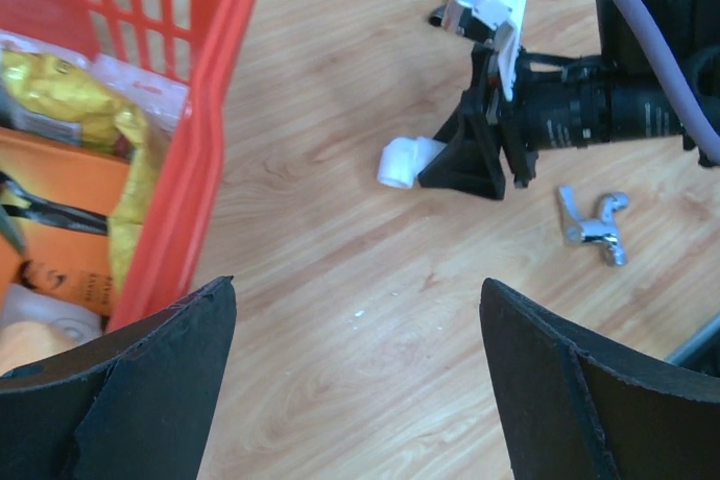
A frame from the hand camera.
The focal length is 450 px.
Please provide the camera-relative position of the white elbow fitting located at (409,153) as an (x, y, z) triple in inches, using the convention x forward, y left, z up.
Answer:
(15.8, -1.7, 2.8)
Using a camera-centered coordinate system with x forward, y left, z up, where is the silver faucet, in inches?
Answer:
(18.1, -9.2, 0.1)
